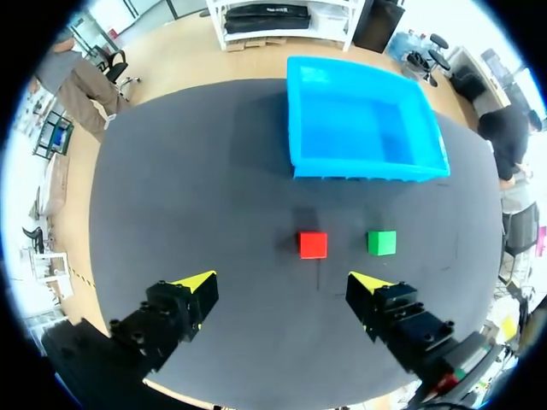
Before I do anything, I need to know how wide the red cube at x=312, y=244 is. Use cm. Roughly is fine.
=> That'd be about 3 centimetres.
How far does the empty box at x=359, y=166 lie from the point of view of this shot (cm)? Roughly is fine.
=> It's roughly 17 centimetres from the lens.
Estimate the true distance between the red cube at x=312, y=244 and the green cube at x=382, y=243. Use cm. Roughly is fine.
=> Roughly 9 centimetres.
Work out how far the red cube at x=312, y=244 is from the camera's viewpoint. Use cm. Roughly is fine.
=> Estimated at 20 centimetres.
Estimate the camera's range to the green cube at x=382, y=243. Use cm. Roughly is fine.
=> It's about 20 centimetres away.
